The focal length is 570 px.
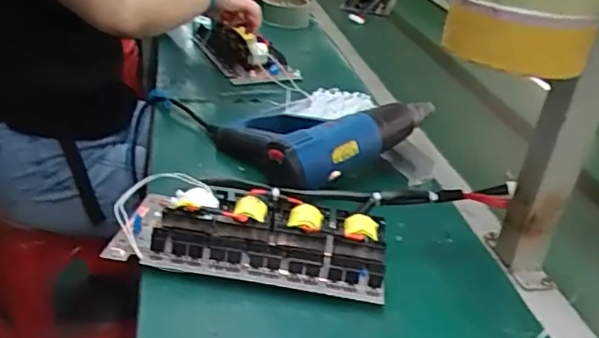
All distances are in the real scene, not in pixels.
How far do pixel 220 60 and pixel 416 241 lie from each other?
55.4 cm

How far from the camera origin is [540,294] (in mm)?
615

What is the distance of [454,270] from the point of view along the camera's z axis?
2.072 feet

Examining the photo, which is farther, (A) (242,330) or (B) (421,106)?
(B) (421,106)

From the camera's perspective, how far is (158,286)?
56.0cm

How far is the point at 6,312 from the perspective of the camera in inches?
45.56

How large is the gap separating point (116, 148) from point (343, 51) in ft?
1.596

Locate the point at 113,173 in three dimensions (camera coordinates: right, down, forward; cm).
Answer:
(-33.2, 0.8, 102.3)

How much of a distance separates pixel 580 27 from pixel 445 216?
295 mm

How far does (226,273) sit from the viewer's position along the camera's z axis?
56.8cm

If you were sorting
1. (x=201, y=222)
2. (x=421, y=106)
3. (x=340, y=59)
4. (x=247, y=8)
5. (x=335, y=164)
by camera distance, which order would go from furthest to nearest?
(x=340, y=59)
(x=247, y=8)
(x=421, y=106)
(x=335, y=164)
(x=201, y=222)

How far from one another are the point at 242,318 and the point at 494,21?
342 millimetres

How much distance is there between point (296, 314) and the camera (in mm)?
557

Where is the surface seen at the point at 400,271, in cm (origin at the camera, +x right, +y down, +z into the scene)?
(10.9, 11.1, 61.8)

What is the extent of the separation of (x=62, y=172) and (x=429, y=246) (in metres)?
0.632

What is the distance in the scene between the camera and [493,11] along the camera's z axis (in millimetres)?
462

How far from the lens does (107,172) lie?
101.6 centimetres

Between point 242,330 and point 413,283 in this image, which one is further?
point 413,283

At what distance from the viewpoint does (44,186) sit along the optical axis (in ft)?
3.197

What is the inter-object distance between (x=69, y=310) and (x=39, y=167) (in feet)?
2.420

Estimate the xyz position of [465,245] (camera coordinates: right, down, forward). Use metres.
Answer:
(0.193, 0.089, 0.667)

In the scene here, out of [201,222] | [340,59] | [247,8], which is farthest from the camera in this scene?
[340,59]

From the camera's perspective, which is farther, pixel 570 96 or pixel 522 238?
pixel 522 238
